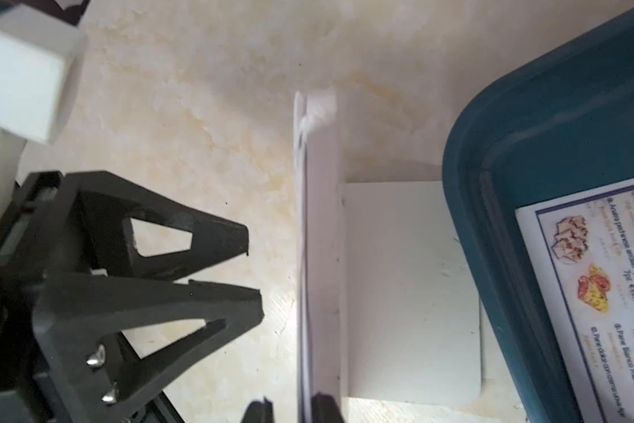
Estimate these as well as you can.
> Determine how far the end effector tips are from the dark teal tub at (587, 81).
0.249 meters.
